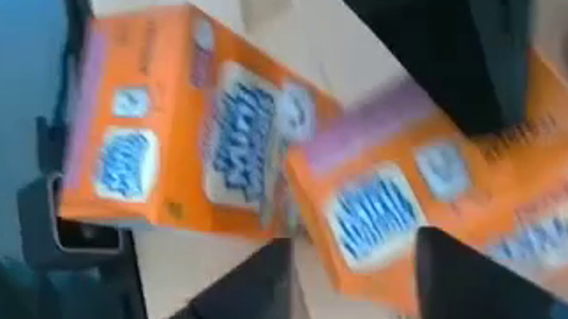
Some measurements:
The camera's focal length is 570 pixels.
[request] How much does the wrist need to advance for the fingertips to be even with the box at [464, 215]?
[reply] 13 millimetres from the fingertips.
[request] sideways and vertical correction to aim the gripper at the box at [464, 215]?
[reply] 24 millimetres to the right and 1 millimetre up in the gripper's frame.
